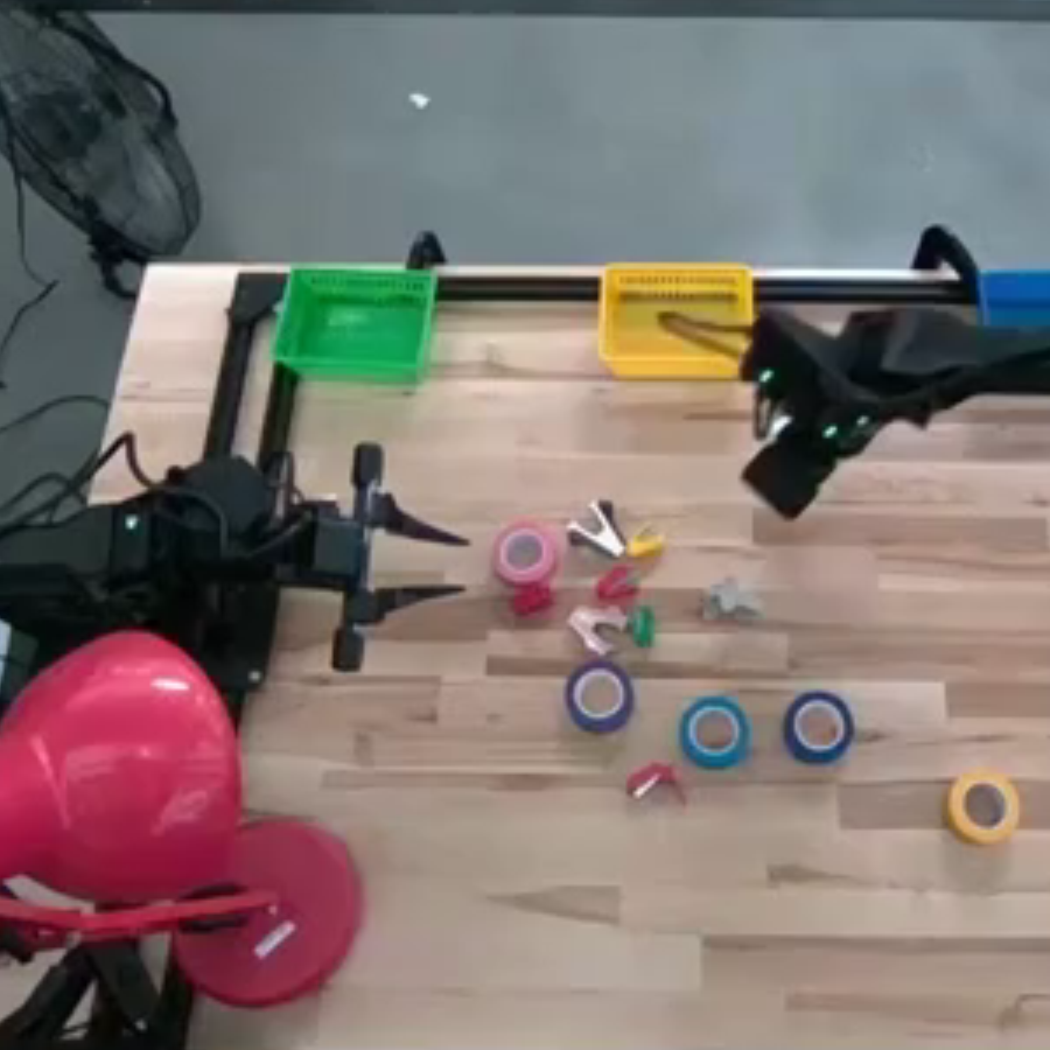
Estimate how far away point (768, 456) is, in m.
0.956
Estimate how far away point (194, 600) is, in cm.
90.9
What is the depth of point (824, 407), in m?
0.925
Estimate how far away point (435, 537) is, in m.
0.911
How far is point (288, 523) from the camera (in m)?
0.870
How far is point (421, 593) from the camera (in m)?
0.902
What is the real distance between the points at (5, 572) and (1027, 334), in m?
0.762
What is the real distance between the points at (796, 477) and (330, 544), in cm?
38.4
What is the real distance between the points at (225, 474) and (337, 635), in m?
0.153
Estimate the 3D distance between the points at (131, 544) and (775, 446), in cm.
51.5
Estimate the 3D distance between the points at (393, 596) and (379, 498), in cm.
8.0
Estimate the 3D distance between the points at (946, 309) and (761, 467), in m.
0.225
